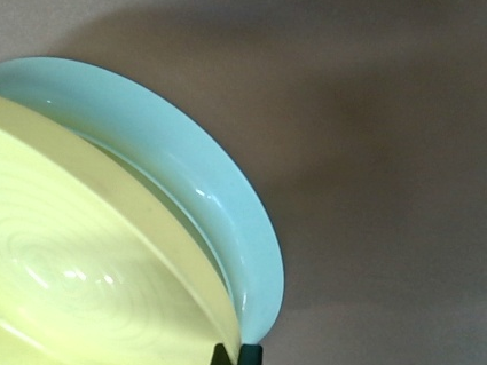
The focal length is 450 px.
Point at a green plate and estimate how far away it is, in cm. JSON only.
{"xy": [215, 191], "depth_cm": 17.0}
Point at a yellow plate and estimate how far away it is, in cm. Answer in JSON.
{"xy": [50, 277], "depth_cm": 18.1}
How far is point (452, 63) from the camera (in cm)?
12.7
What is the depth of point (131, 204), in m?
0.119
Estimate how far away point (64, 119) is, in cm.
16.9
